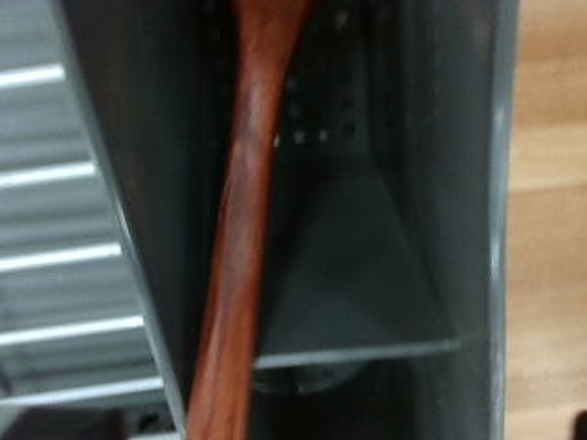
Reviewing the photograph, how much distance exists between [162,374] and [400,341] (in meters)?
0.04

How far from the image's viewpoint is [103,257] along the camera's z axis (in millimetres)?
220

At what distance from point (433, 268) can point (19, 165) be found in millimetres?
156

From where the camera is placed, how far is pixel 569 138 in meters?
0.24

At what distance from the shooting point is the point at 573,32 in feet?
0.72

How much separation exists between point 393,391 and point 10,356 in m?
0.16

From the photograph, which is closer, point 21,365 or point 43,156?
point 43,156

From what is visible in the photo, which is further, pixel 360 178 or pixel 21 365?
pixel 21 365

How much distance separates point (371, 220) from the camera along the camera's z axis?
143 mm

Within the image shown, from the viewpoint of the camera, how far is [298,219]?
147 millimetres

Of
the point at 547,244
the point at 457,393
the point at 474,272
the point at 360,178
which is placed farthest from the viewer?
the point at 547,244

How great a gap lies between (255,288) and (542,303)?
0.729 feet

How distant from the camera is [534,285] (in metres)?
0.28

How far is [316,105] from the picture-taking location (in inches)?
7.08

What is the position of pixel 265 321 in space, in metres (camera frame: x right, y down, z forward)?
(-0.008, 0.020, 0.111)

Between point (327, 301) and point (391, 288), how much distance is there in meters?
0.01

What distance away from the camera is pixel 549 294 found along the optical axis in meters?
0.28

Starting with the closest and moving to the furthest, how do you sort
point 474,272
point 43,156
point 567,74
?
point 474,272 → point 43,156 → point 567,74

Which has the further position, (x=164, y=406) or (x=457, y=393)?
(x=164, y=406)

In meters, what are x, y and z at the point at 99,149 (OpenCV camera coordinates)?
(-0.027, -0.009, 0.074)

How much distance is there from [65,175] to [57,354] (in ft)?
0.28

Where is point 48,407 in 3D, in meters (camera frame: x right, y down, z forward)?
(-0.113, 0.084, 0.252)

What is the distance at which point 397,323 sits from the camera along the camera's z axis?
0.352 ft
